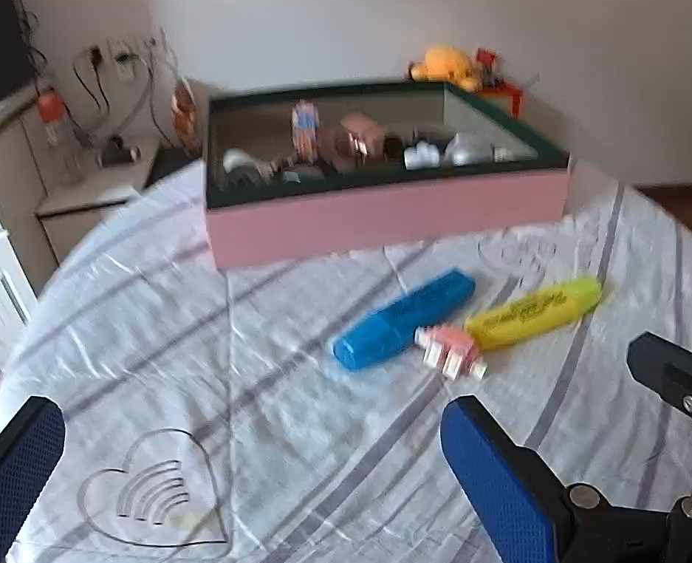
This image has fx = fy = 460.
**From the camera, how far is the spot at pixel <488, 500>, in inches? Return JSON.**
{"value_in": 3.5}

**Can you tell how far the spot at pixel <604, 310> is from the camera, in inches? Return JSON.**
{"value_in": 10.3}

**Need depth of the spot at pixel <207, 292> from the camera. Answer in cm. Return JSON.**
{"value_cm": 27.5}

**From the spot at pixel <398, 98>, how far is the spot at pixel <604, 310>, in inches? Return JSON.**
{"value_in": 13.2}

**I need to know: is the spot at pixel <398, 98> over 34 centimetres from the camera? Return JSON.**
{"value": true}

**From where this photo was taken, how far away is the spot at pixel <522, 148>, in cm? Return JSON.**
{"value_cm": 37.3}

